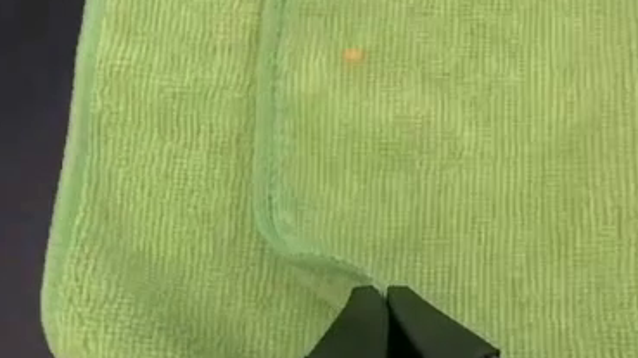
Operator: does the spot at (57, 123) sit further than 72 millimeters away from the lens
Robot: yep
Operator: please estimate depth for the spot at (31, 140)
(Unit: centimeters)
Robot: Estimated at 17.3 centimeters.
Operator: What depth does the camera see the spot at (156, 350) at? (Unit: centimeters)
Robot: I'd estimate 14.6 centimeters.
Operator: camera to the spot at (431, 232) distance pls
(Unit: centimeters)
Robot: Roughly 15.0 centimeters.
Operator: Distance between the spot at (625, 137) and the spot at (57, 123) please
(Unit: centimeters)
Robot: I'd say 16.5 centimeters.
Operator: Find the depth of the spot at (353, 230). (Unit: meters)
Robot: The camera is 0.151 meters from the spot at (353, 230).
